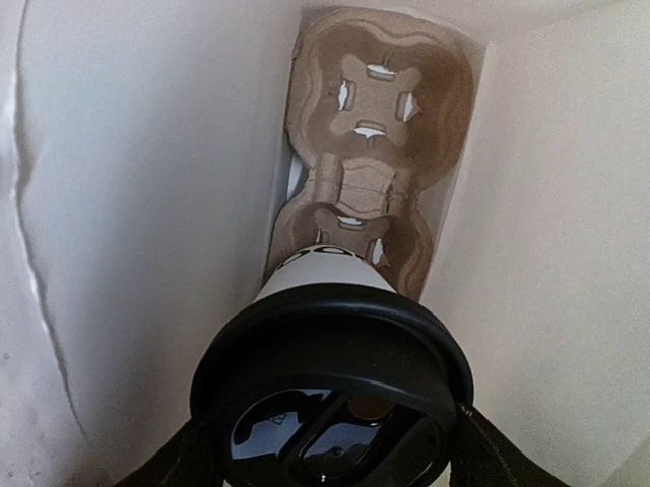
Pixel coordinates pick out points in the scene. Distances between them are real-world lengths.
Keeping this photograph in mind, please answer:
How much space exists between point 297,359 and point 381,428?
3.2cm

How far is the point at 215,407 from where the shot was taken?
7.7 cm

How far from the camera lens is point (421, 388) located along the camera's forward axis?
7.3cm

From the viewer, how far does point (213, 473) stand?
7.9 cm

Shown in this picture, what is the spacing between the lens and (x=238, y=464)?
3.09 inches

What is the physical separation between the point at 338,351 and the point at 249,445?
3.7cm

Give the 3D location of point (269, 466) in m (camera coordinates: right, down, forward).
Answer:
(-0.017, 0.063, 0.081)

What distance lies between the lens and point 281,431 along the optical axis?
80 mm

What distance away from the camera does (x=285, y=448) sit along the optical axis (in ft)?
0.265

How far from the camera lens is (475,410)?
83 millimetres

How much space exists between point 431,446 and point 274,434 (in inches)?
1.65

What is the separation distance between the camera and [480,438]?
0.069 m

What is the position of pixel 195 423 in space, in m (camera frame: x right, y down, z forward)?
(-0.036, 0.048, 0.078)

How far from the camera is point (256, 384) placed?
0.239ft

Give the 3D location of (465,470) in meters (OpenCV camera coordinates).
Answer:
(0.037, 0.063, 0.075)

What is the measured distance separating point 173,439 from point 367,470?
0.055m
